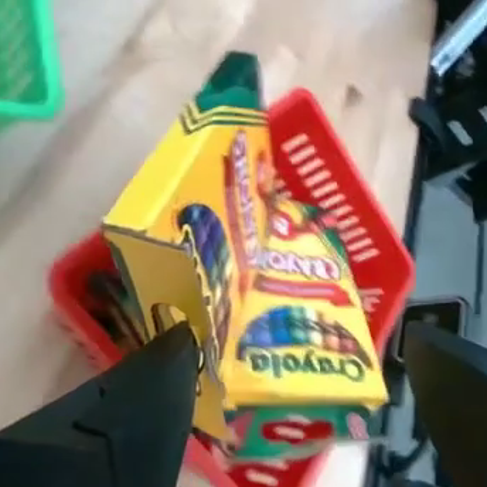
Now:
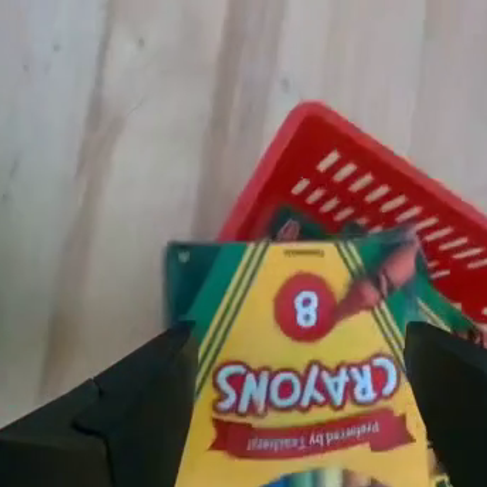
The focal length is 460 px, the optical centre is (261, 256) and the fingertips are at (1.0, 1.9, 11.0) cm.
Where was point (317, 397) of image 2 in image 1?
[295, 268]
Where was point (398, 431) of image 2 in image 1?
[344, 298]
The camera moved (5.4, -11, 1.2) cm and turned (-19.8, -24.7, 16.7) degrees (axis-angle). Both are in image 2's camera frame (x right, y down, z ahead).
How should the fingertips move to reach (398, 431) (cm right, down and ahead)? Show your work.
In image 1: (344, 298)
Lens distortion: small
Without the rotation = (344, 298) rotated by (19.8, 24.7, -16.7) degrees = (575, 60)
Shift in y = 60 - 431 = -371 px
Pixels from centre = 60 - 256 = -196 px
Depth = (focal length * move down - pixels from centre * move ahead) / shift = (460 * (-11) - (-196) * 1.2) / (-371) = (-5060 - (-235.2)) / (-371) = -4824.8 / (-371) = 13.0 cm
Right of the camera = (x - centre x) * depth / focal length = (398 - 261) * 13.0 / 460 = 3.9 cm
Down from the camera = (y - centre y) * depth / focal length = (431 - 256) * 13.0 / 460 = 4.9 cm
From the fingertips = (right, down, depth) - fingertips = (3.9, 4.9, 13.0) - (1.0, 1.9, 11.0) = (2.9, 3.0, 2.0) cm
Would the fingertips close on that exact spot? no
